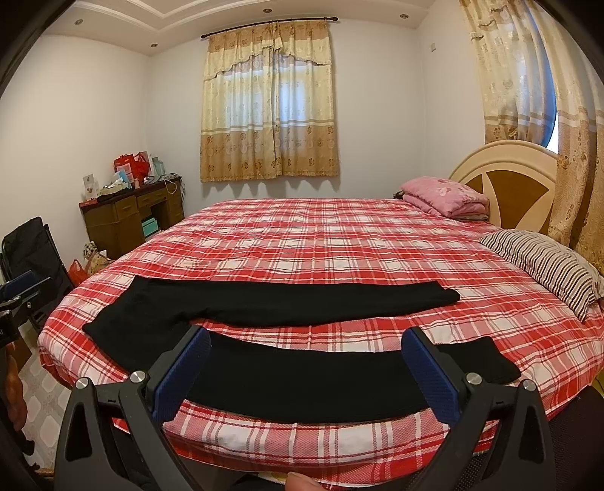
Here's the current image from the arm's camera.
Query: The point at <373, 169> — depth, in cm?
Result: The camera is 218.3 cm from the point at <373, 169>.
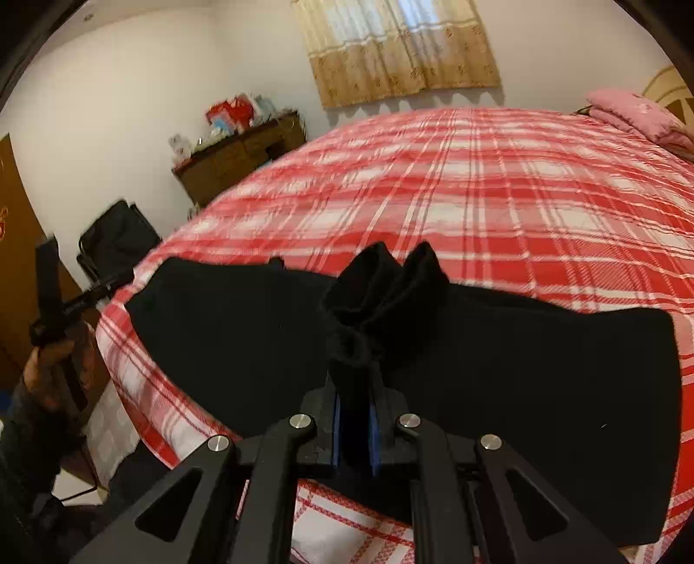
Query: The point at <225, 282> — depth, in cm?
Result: The camera is 27.6 cm from the point at <225, 282>.
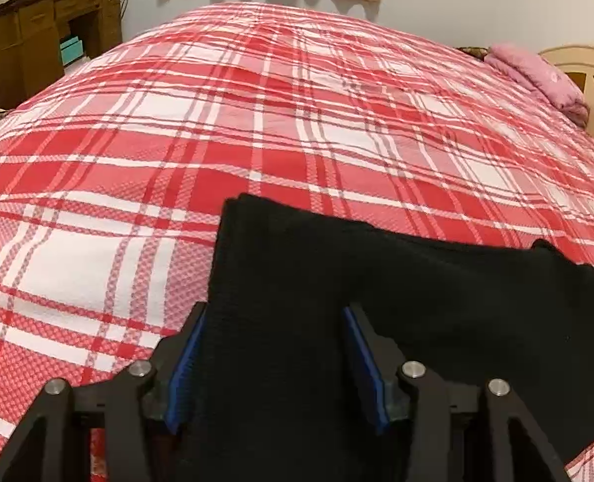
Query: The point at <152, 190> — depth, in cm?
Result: The camera is 14.5 cm from the point at <152, 190>.
